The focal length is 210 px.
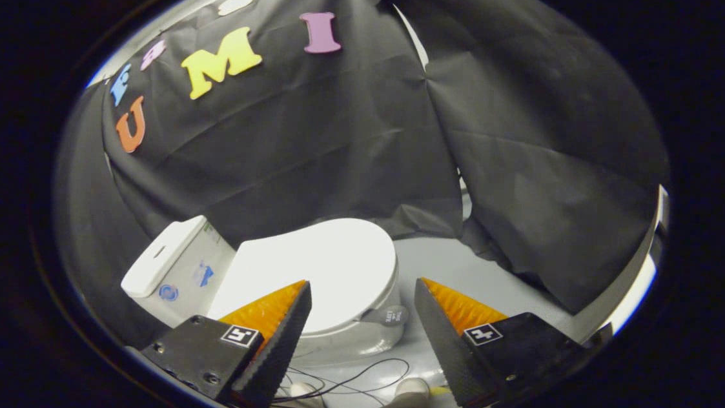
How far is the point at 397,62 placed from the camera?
642mm

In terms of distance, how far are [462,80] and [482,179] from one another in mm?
380

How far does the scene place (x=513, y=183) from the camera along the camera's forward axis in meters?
0.46

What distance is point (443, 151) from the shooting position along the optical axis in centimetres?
78.1

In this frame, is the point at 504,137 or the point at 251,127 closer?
the point at 504,137

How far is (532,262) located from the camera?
40.7 cm

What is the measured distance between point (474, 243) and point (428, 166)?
1.371 ft

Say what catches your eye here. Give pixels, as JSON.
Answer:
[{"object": "toilet", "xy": [327, 276]}]

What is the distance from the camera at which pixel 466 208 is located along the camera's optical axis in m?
0.89

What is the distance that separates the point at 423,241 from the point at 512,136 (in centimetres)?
64.1

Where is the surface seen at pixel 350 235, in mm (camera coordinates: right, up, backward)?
(-26, -81, -465)

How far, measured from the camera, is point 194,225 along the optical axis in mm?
452

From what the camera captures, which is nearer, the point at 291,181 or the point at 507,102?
the point at 507,102

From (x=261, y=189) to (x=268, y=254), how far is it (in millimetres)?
536

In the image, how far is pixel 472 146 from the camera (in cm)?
58.3

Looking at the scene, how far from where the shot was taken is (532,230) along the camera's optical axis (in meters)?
0.39

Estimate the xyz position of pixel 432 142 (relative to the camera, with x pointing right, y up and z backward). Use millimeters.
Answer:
(287, 288, -782)

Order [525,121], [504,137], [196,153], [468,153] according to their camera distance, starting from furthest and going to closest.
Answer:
1. [196,153]
2. [468,153]
3. [504,137]
4. [525,121]
